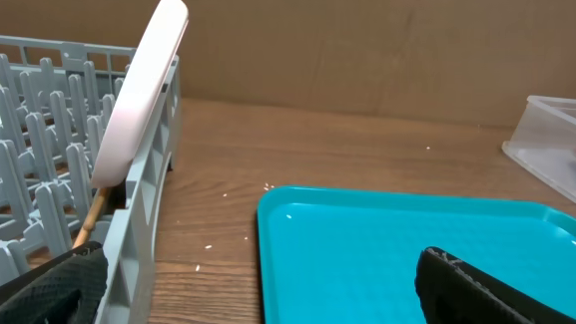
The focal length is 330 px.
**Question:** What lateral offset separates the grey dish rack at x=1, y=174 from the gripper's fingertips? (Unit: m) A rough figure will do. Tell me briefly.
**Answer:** Close to 0.22 meters to the left.

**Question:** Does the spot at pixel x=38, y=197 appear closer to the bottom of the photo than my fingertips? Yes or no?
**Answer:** No.

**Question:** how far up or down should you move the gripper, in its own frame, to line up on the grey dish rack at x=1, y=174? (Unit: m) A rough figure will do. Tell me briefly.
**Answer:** You'd move 0.07 meters down.

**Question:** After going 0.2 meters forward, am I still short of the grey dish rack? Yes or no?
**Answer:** No

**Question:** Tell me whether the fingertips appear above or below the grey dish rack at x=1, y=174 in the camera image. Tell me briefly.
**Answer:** The fingertips appear below the grey dish rack at x=1, y=174 in the camera image.

